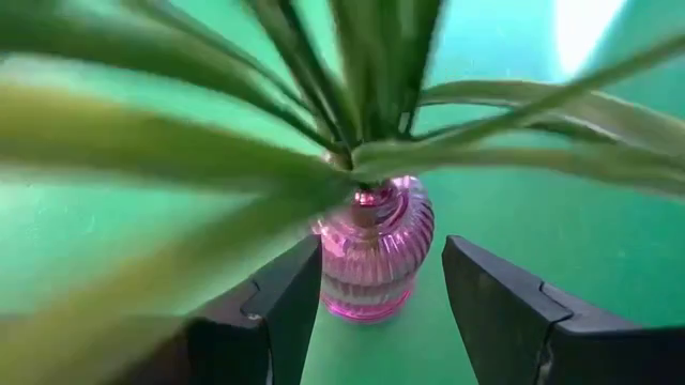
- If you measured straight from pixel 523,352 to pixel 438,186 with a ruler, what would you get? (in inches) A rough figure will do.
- 8 in
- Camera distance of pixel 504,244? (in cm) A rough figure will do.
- 23 cm
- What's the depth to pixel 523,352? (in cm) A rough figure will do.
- 7 cm
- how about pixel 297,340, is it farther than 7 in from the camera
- no
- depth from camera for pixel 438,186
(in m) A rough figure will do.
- 0.25 m
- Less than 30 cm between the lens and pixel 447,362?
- yes
